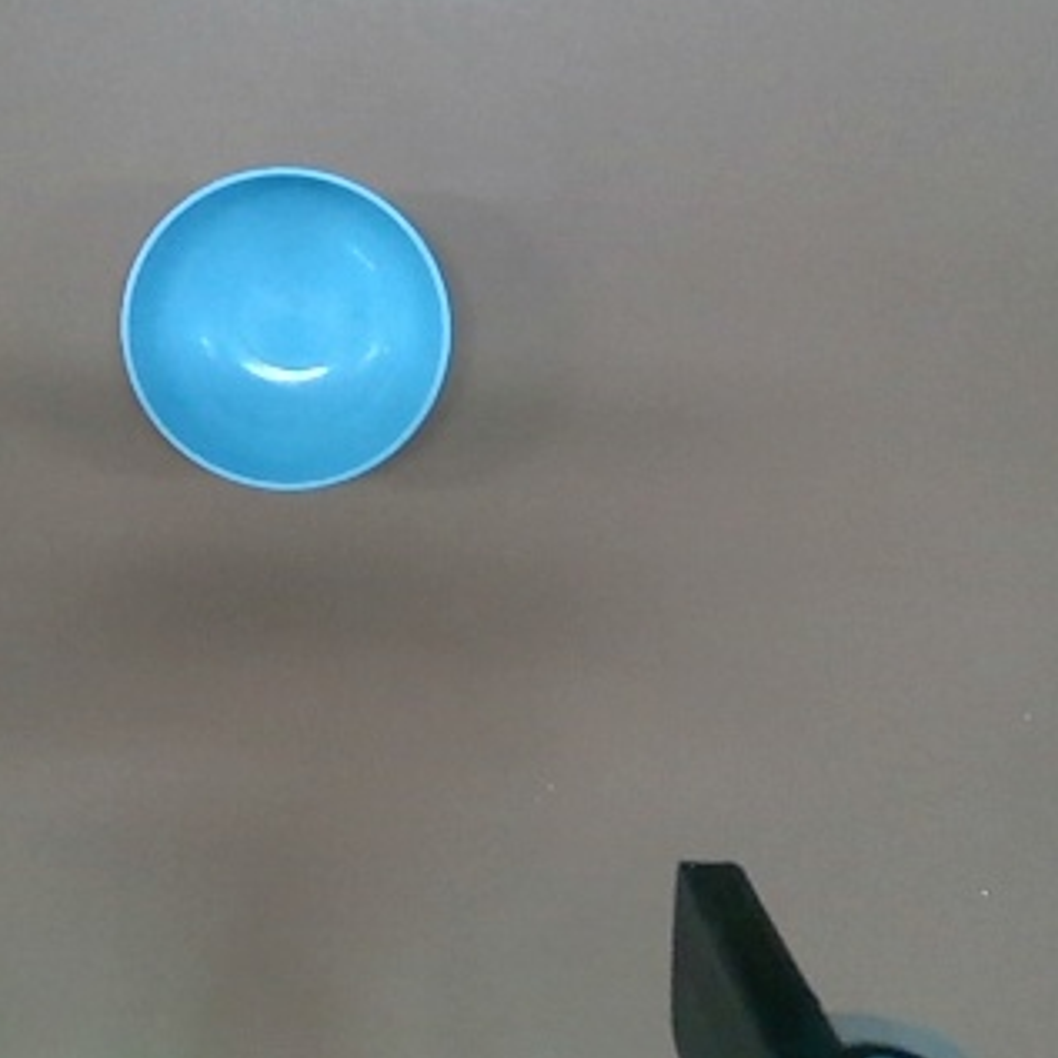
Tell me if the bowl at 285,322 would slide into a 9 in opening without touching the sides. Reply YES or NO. YES
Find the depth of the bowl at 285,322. It's roughly 22.6 in from the lens.
